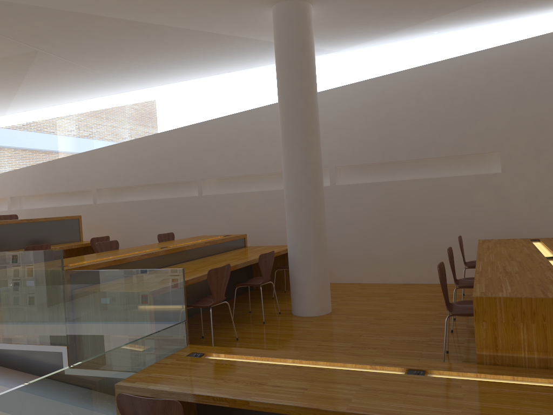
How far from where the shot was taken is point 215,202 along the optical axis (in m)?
7.53

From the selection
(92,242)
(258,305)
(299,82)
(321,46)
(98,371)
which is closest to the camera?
(98,371)

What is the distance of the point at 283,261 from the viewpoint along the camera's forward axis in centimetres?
654

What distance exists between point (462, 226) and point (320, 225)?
7.26 feet

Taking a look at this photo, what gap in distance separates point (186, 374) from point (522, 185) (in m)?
4.79

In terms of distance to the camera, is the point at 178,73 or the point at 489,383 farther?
the point at 178,73

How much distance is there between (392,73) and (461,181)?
168 cm

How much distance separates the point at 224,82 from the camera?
7.53 metres

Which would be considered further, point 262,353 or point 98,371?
point 262,353

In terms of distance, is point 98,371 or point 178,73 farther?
point 178,73

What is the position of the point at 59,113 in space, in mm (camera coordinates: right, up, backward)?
(-4045, 1748, -8934)

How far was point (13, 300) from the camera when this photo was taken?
3962 mm

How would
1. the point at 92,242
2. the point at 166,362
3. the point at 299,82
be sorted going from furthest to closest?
1. the point at 92,242
2. the point at 299,82
3. the point at 166,362

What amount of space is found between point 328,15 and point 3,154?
7434 mm

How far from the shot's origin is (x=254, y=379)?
2657mm

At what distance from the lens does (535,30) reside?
5.80m

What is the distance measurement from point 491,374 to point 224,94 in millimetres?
6001

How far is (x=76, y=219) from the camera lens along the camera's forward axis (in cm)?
757

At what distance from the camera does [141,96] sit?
817 centimetres

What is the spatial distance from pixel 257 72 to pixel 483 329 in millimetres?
5570

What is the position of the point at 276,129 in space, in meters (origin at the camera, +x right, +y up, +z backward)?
(0.00, 1.15, -7.08)

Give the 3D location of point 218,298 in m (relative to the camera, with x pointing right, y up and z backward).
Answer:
(-0.49, -0.77, -4.07)

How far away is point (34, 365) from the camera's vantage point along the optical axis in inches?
166
